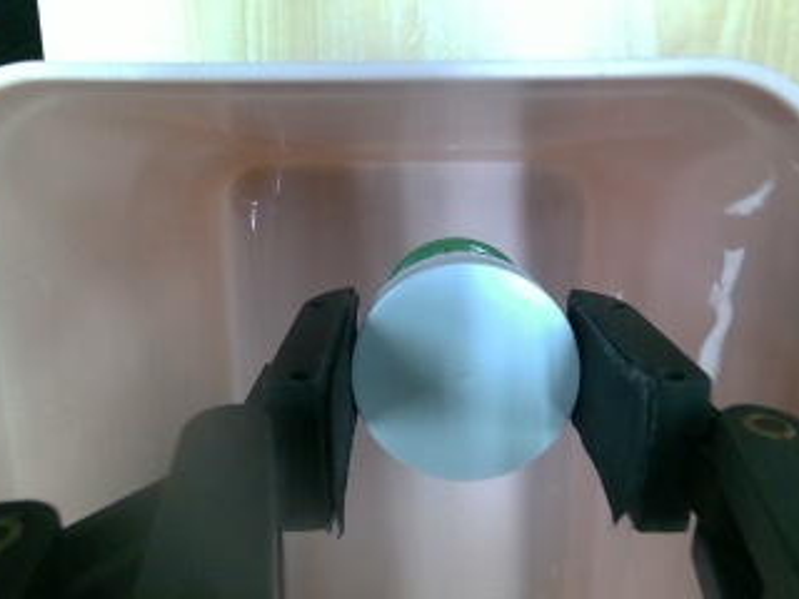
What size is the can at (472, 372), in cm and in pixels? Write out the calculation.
True size: about 3.8 cm
Edges: (376, 305), (560, 433)
Size in the image = sqrt((560 - 376)^2 + (433 - 305)^2) = 224 px
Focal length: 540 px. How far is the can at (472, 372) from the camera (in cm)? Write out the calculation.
Depth = focal length * true size / size in the image = 540 * 3.8 / 224 = 9.2 cm
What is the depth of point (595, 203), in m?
0.212
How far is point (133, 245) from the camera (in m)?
0.156
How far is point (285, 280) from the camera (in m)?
0.223
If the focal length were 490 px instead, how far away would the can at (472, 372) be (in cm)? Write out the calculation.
Depth = focal length * true size / size in the image = 490 * 3.8 / 224 = 8.3 cm
